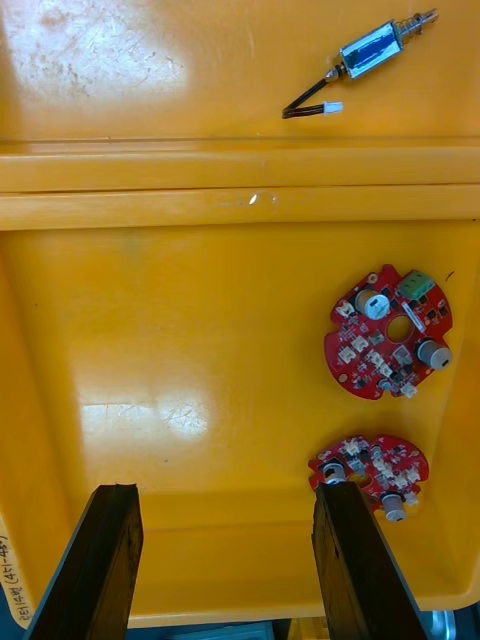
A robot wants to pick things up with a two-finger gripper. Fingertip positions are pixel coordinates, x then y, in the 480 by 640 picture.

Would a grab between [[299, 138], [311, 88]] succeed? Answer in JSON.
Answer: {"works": true}

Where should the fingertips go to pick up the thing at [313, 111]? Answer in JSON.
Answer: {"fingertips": [[302, 141], [305, 83]]}

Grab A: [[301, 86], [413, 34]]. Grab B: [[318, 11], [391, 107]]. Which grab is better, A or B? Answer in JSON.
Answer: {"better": "B", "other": "blocked"}

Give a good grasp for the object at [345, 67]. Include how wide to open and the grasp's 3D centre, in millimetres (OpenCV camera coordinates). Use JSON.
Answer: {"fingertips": [[342, 22], [367, 96]], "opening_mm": 37, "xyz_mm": [65, -130, 203]}

